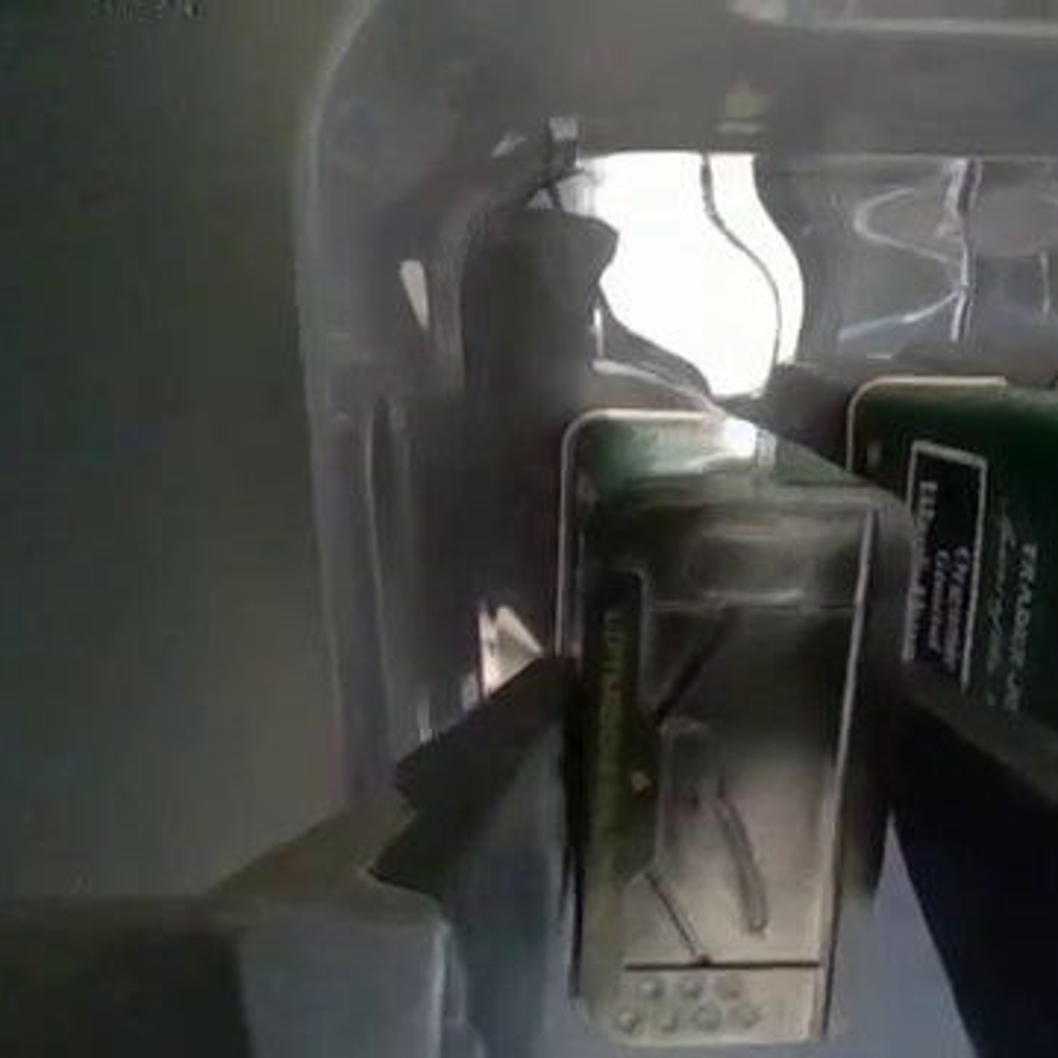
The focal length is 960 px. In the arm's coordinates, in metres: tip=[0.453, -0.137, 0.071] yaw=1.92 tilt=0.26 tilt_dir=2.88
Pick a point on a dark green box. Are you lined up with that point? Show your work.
Dark green box: pixel (721, 662)
Going straight down, the gripper lands at: (734, 700)
Gap right in the picture ≈ -0.006 m
Gap up in the picture ≈ 0.010 m
Picture right, in the arm's axes = (cos(yaw), sin(yaw)) = (cos(1.92), sin(1.92)) = (-0.342, 0.940)
Picture up, in the arm's axes = (-sin(yaw), cos(yaw)) = (-0.940, -0.342)
Move = gap right × picture right + gap up × picture up = -0.006 × (-0.342, 0.940) + 0.010 × (-0.940, -0.342) = (-0.007, -0.009) m
Goal = tip + move = (0.453, -0.137) + (-0.007, -0.009) = (0.446, -0.146) m
Length of the move = √((-0.007)² + (-0.009)²) = 0.011 m
Lined up (within 0.02 m)? 0.011 < 0.02, so yes
